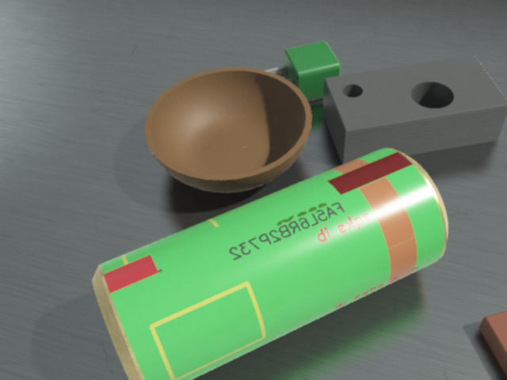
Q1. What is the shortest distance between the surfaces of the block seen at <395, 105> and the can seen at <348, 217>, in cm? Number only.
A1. 3

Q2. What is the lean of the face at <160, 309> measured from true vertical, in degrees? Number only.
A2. 63

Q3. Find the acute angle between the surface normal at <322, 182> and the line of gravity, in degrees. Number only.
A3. 23

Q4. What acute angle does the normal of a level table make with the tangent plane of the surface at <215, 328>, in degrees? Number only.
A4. 33

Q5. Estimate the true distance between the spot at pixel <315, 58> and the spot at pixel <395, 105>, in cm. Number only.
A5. 6

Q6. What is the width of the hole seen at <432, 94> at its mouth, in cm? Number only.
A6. 2

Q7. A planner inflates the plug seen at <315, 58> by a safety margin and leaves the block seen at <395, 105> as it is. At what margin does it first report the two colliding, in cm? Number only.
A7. 1

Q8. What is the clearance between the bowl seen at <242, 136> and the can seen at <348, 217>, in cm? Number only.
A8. 2

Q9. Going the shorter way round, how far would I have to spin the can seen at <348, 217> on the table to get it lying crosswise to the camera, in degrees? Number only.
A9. 26

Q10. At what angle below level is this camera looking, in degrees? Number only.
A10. 49

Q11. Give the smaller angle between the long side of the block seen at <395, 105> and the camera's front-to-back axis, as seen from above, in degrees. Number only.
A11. 85

